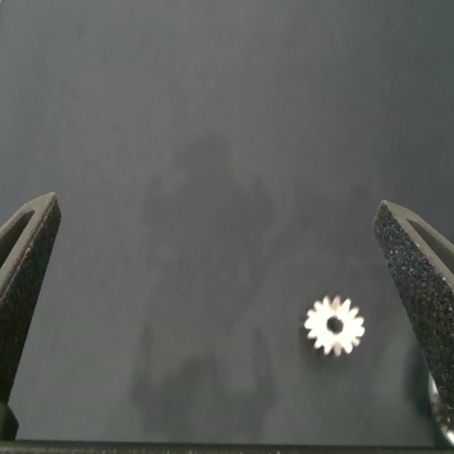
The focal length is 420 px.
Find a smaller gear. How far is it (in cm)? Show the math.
Pixel: (334, 328)
Endpoints: (322, 301), (348, 352)
Span in the image = √((348 - 322)² + (352 - 301)²) = 57 px
True span ≈ 5.2 cm
Distance = focal length · true span / span in the image = 420 · 5.2 / 57 = 38.3 cm
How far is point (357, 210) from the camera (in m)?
0.433
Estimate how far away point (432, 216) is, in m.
0.427
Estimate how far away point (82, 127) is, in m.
0.478
